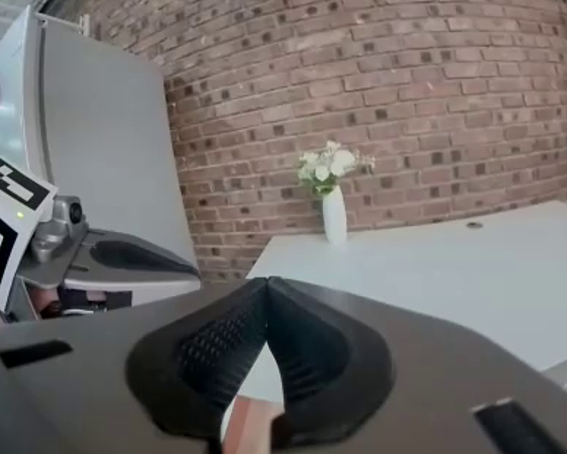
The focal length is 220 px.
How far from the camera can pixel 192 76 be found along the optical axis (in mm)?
693

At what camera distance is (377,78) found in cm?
58.5

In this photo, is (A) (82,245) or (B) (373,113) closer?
(A) (82,245)

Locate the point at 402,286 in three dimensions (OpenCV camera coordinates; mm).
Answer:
(269, 144, 485)

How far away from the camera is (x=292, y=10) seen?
21.09 inches

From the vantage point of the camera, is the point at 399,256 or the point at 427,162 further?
the point at 427,162

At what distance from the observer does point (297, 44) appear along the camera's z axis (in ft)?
1.92

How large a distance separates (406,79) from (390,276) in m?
0.61

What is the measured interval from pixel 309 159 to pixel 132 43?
40.01 inches

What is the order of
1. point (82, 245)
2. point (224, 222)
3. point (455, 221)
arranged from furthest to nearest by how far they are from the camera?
point (224, 222) > point (455, 221) > point (82, 245)

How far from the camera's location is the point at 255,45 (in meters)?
0.61

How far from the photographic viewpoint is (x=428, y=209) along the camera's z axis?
71.6 centimetres

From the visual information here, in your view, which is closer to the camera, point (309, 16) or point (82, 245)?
point (82, 245)

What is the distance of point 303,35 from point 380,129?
0.42 metres

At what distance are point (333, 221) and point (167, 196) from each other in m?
0.59

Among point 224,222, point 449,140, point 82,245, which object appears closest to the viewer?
point 82,245

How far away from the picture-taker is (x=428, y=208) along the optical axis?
0.71 metres

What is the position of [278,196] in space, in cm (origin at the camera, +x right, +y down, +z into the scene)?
(-1.8, -11.1, 80.8)

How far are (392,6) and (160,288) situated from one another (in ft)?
3.10

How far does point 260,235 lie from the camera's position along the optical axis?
0.89 m

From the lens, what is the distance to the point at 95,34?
2.209ft

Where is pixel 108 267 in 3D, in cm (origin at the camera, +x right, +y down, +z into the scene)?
(-12.4, 3.5, 13.7)

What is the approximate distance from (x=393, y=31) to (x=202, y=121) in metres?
0.77
